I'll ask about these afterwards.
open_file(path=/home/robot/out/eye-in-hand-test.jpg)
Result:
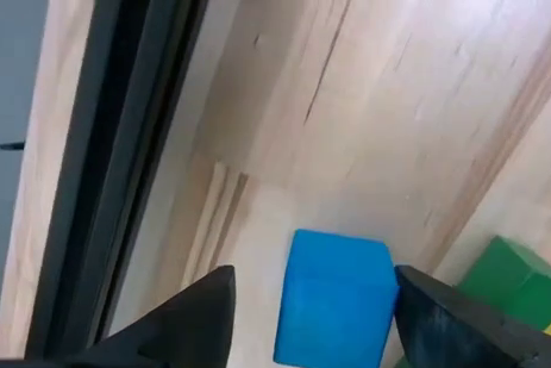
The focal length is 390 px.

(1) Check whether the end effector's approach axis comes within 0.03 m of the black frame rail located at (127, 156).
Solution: No
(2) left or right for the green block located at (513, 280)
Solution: I'd say right.
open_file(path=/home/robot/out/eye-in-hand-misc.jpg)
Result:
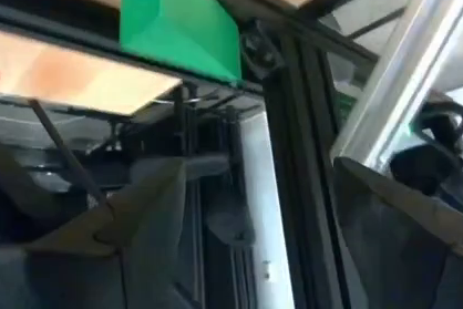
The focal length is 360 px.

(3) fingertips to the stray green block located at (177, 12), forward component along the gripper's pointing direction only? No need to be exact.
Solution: Around 0.04 m forward.
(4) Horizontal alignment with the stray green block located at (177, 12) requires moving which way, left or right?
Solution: Going by the photo, left.
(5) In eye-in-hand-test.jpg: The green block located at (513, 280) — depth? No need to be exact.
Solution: Estimated at 0.10 m.
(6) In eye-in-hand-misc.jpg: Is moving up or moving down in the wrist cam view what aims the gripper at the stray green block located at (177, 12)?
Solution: Move the hand up.
